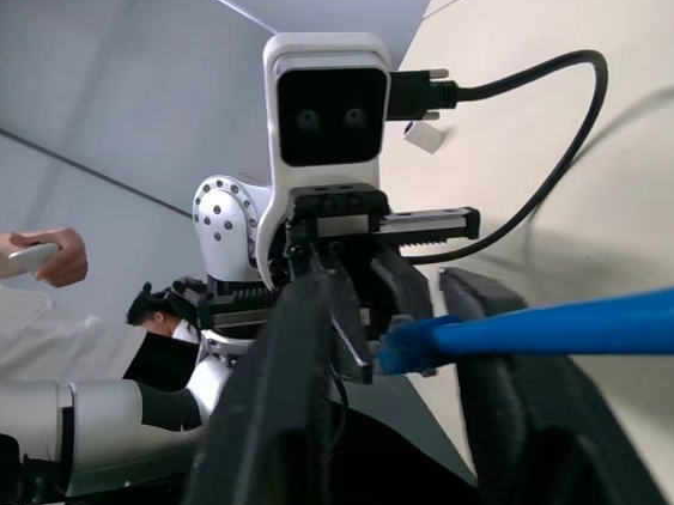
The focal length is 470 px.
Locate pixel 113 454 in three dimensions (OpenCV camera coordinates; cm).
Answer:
(-14.3, 12.9, 30.2)

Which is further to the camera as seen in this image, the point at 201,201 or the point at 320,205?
the point at 201,201

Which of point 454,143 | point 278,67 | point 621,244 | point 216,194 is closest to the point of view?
point 278,67

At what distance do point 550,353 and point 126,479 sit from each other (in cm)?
32.9

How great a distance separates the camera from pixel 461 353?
0.234 ft

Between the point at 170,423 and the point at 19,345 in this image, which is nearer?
the point at 170,423

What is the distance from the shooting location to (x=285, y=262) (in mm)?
196

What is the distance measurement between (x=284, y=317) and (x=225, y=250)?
20.5 centimetres

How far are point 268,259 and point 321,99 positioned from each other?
7.0cm

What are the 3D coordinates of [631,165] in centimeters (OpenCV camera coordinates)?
(14.6, -4.3, 23.1)

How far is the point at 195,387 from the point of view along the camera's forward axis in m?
0.352

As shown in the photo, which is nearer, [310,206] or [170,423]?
[310,206]

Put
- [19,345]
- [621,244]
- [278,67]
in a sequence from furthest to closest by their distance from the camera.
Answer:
[19,345] > [621,244] > [278,67]

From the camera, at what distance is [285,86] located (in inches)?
6.33

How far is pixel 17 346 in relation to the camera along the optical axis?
2.727 feet

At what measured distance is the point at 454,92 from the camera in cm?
21.3

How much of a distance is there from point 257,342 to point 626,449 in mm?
51

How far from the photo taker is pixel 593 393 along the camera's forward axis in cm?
6.3

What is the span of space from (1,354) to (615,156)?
37.21 inches

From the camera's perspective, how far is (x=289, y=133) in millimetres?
174

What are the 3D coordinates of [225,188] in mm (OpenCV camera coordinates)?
(-64, -37, 273)

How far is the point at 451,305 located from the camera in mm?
86

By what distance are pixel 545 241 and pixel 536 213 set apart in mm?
22
